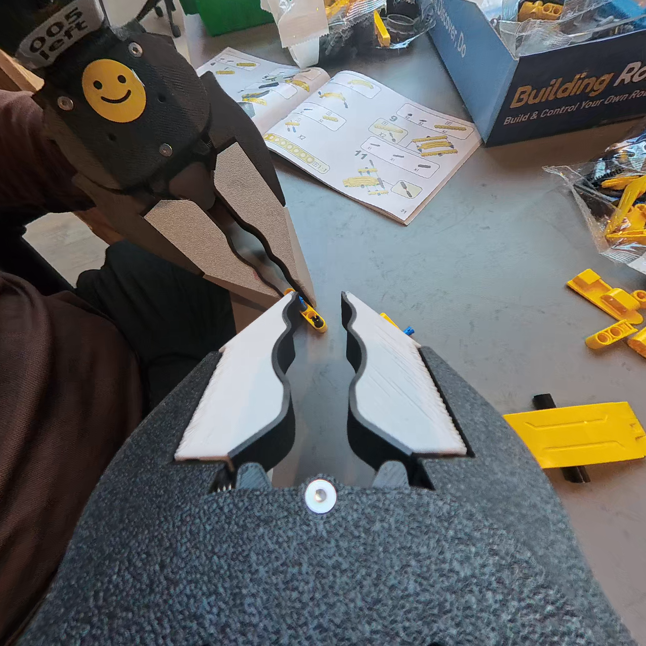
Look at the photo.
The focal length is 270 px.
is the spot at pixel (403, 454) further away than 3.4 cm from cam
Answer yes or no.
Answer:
Yes
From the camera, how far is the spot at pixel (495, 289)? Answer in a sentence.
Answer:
The camera is 17.4 cm from the spot at pixel (495, 289).
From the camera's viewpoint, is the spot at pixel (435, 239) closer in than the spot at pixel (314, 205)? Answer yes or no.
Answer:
Yes
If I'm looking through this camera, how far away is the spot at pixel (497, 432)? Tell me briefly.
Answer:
Around 6.8 cm.
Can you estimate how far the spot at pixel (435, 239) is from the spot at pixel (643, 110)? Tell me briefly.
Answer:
Estimated: 19.4 cm.
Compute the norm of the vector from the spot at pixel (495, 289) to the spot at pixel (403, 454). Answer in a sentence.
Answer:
I get 15.3 cm.
